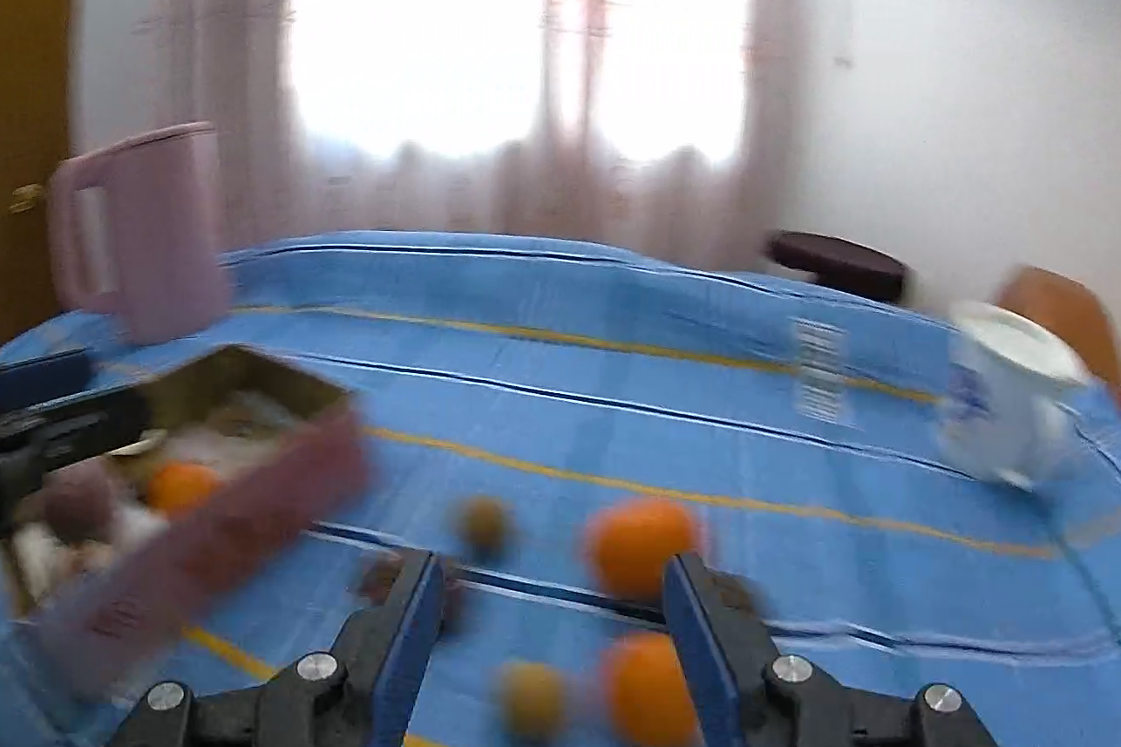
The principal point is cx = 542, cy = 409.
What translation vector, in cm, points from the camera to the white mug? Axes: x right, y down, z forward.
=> (28.5, 0.2, 24.4)
